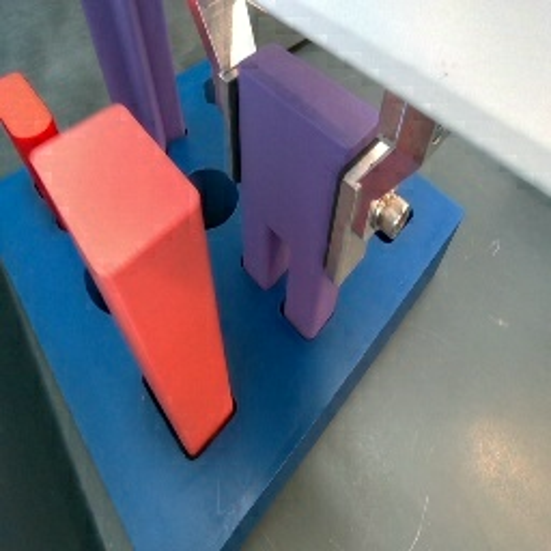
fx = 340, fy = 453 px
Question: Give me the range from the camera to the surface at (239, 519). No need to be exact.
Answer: About 14 centimetres from the camera.

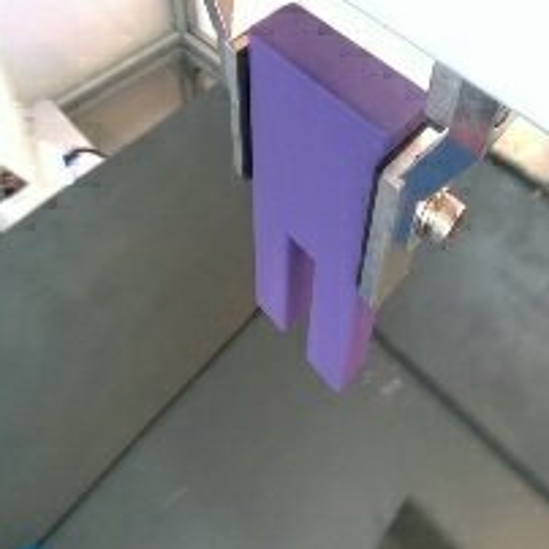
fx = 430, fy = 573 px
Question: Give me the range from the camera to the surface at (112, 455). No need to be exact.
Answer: About 46 centimetres from the camera.

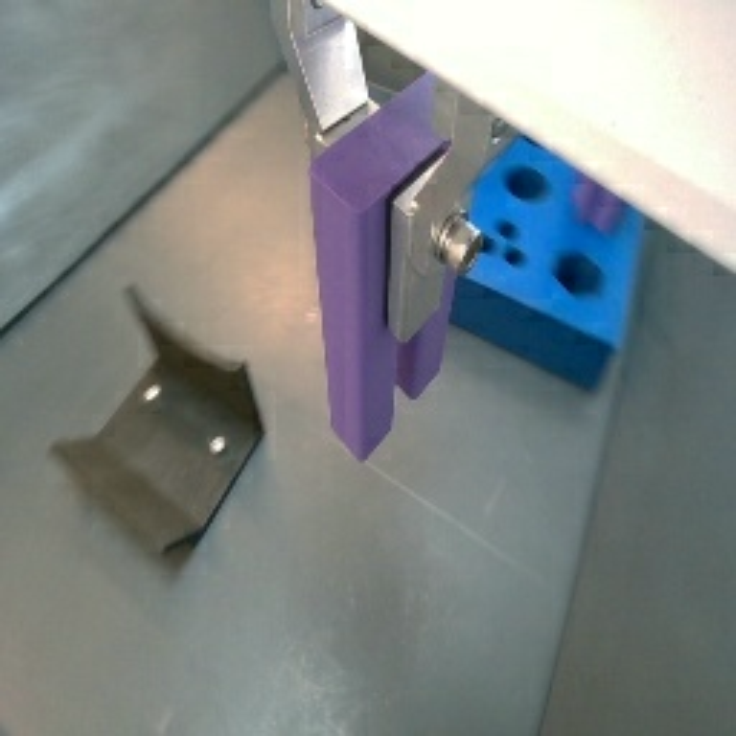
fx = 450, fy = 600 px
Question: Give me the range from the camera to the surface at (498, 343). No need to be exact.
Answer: About 41 centimetres from the camera.

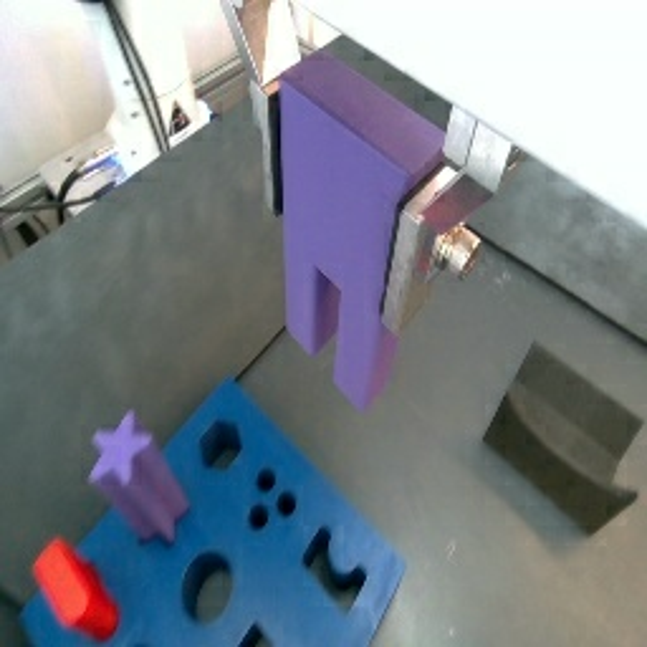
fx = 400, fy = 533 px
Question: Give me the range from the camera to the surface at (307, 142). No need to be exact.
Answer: About 13 centimetres from the camera.

